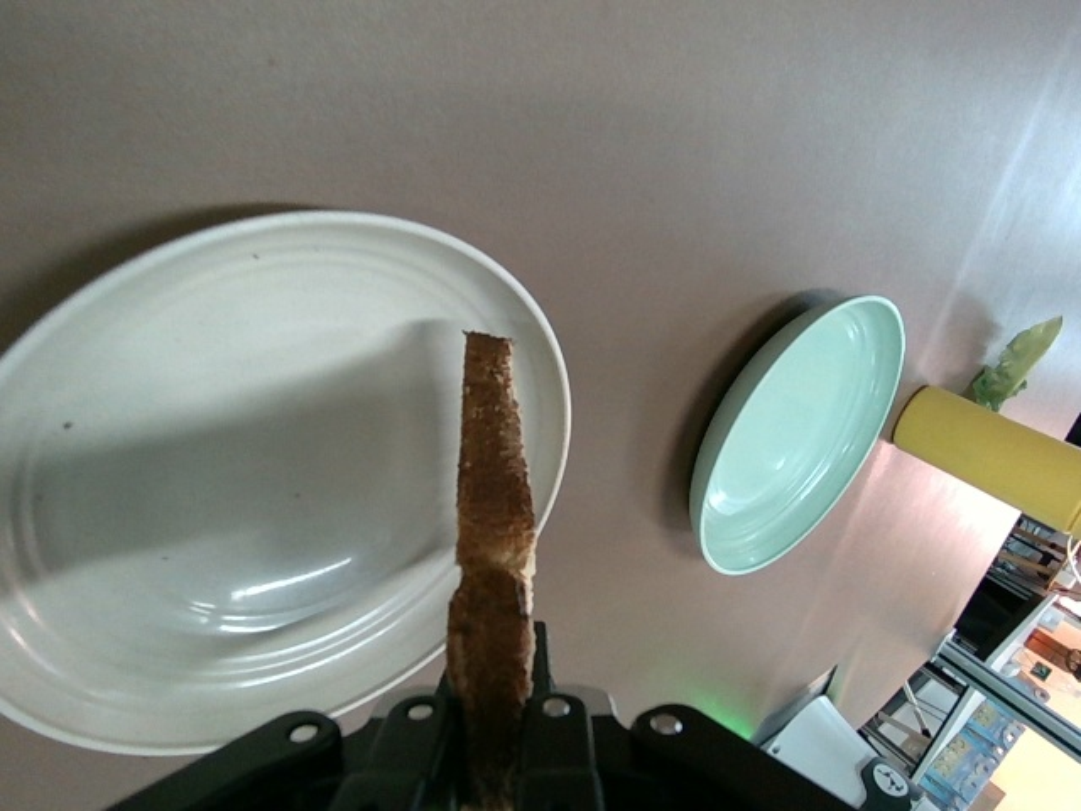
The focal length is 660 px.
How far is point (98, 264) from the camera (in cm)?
17.0
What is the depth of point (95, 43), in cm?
15.1
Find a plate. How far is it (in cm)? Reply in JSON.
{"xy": [798, 423], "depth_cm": 44.6}
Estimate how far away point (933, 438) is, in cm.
55.0
